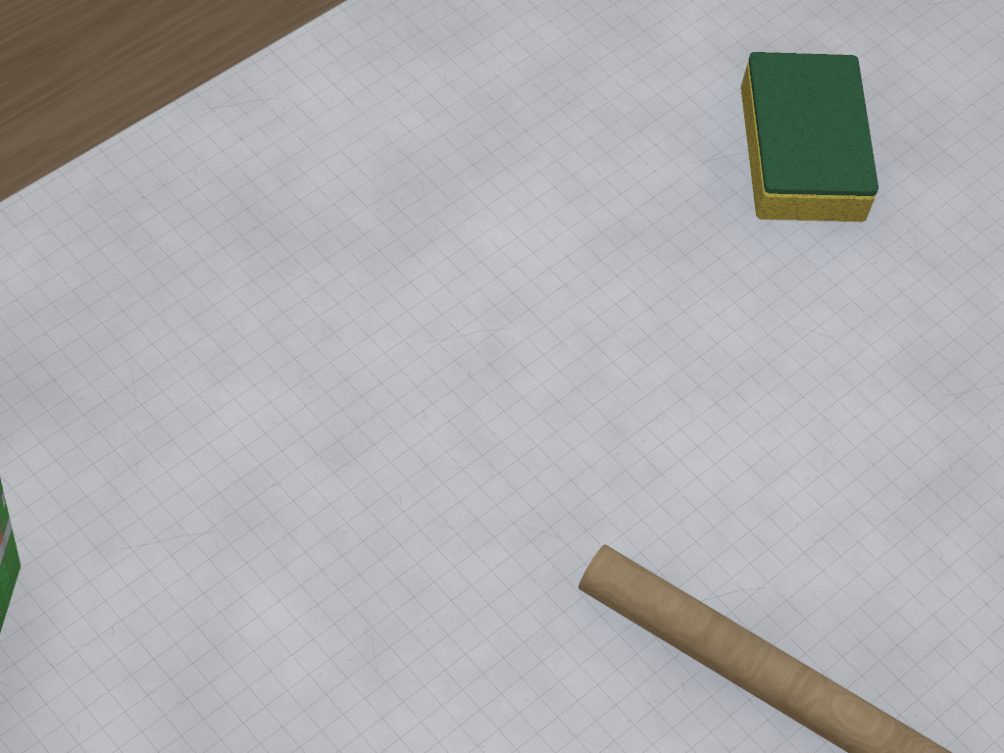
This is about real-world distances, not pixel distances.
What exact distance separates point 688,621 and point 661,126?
314mm

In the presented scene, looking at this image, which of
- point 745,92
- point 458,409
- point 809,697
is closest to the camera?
point 809,697

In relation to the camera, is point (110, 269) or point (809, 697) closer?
point (809, 697)

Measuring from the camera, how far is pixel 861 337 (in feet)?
3.665

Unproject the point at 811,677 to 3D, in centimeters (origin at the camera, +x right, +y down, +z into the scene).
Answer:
(14.4, 14.0, 98.4)

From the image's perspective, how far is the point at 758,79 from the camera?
1.164m

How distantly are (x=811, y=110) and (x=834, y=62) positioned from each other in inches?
1.51

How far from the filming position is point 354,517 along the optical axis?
103.5 cm

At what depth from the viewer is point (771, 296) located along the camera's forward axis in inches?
44.32

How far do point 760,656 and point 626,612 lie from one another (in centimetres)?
6.7

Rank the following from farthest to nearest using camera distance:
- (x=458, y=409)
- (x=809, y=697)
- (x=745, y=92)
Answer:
(x=745, y=92), (x=458, y=409), (x=809, y=697)

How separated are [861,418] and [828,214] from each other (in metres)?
0.123

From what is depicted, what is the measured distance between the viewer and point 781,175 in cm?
113.0

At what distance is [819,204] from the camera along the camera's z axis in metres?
1.139

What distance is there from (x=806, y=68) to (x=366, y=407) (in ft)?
1.043

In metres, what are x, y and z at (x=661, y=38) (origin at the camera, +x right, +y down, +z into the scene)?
(0.091, -0.193, 1.213)

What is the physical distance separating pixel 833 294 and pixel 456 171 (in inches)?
8.41

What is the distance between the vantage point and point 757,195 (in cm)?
114.8

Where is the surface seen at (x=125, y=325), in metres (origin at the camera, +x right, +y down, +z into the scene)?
(-0.192, -0.026, 1.081)

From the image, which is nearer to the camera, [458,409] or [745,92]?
[458,409]

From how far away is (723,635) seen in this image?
0.991 meters

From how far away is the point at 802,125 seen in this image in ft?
3.772
